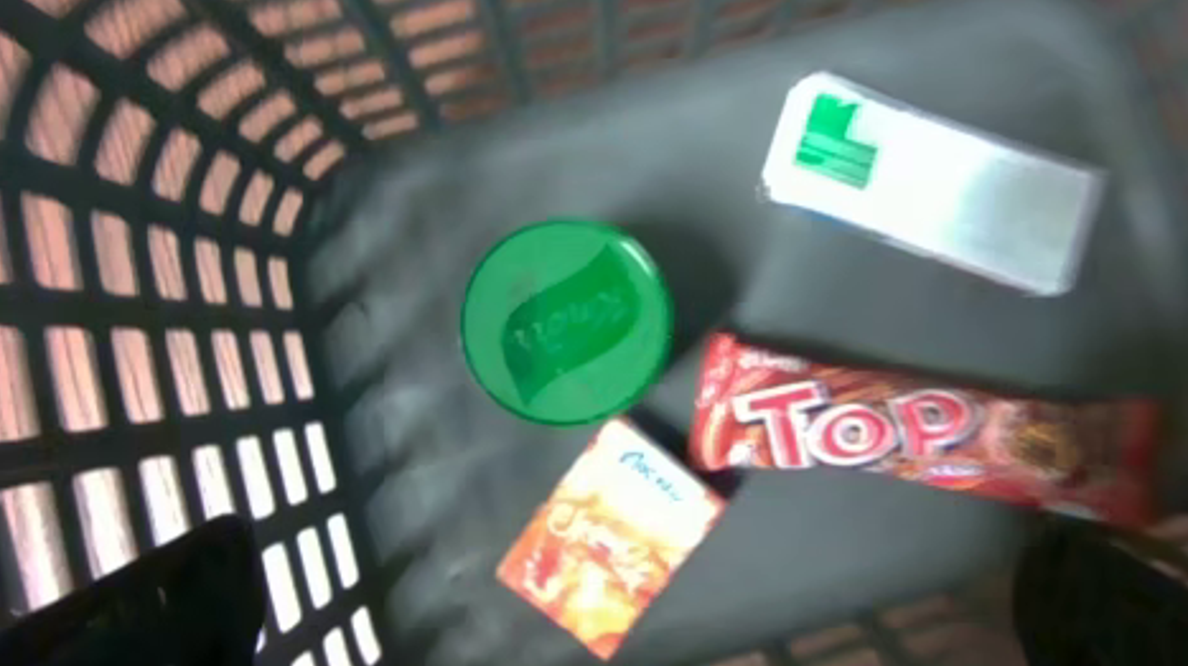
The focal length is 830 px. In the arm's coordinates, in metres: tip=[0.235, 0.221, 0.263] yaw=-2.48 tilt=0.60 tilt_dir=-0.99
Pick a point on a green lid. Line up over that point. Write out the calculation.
Green lid: at (568, 308)
Where the gripper would land: (595, 445)
Offset right in the image ≈ -0.010 m
Offset up in the image ≈ 0.044 m
Image right, in the arm's axes = (cos(yaw), sin(yaw)) = (cos(-2.48), sin(-2.48)) = (-0.789, -0.614)
Image up, in the arm's axes = (-sin(yaw), cos(yaw)) = (0.614, -0.789)
Move = offset right * image right + offset up * image up = -0.010 * (-0.789, -0.614) + 0.044 * (0.614, -0.789) = (0.035, -0.029) m
New position = tip + move = (0.235, 0.221) + (0.035, -0.029) = (0.270, 0.192) m
Length of the move = sqrt(0.035^2 + (-0.029)^2) = 0.045 m
Lined up to begin with (within 0.02 m)? 0.045 >= 0.02, so no
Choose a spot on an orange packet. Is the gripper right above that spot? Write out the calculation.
Orange packet: at (624, 517)
Where the gripper would land: (595, 445)
Offset right in the image ≈ 0.010 m
Offset up in the image ≈ -0.026 m
Image right, in the arm's axes = (cos(yaw), sin(yaw)) = (cos(-2.48), sin(-2.48)) = (-0.789, -0.614)
Image up, in the arm's axes = (-sin(yaw), cos(yaw)) = (0.614, -0.789)
Move = offset right * image right + offset up * image up = 0.010 * (-0.789, -0.614) + (-0.026) * (0.614, -0.789) = (-0.024, 0.014) m
New position = tip + move = (0.235, 0.221) + (-0.024, 0.014) = (0.211, 0.235) m
Length of the move = sqrt((-0.024)^2 + 0.014^2) = 0.028 m
Lined up (within 0.02 m)? 0.028 >= 0.02, so no
